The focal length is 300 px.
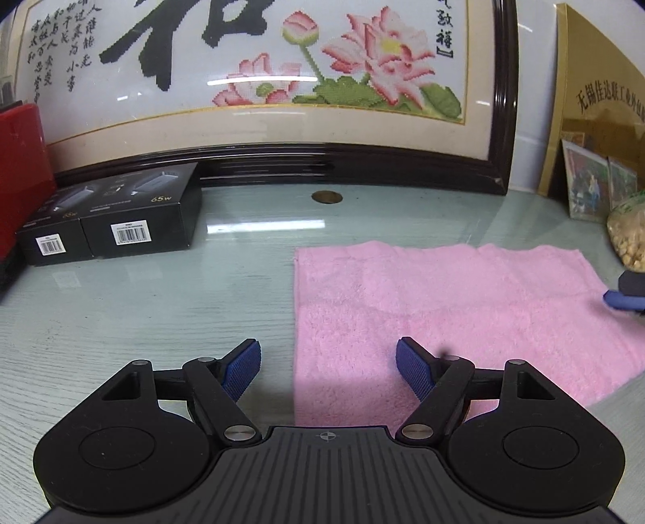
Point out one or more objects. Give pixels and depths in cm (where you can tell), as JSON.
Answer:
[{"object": "coin", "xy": [326, 196], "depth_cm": 33.5}, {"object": "red box", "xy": [20, 173]}, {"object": "pink towel", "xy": [443, 306], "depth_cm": 19.2}]

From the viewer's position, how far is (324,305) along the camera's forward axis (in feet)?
0.627

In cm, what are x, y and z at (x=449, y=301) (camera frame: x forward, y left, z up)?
(19.6, -8.3, -2.0)

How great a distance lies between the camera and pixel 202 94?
28.8cm

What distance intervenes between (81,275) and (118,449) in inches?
9.69

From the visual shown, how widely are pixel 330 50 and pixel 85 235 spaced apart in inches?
12.94

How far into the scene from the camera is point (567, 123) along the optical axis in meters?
0.360

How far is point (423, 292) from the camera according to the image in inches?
7.99

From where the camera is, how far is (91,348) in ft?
0.506

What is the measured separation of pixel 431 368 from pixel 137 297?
20.6 centimetres

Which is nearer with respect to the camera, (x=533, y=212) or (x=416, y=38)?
(x=416, y=38)

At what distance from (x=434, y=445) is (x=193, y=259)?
0.754 ft

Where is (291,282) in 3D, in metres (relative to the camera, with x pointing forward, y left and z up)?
(0.223, 0.028, -0.007)

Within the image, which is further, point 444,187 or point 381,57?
point 444,187

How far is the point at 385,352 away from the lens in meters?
0.163

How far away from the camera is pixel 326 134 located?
1.095 ft

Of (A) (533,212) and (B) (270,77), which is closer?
(B) (270,77)

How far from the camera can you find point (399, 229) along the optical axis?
29.3 cm
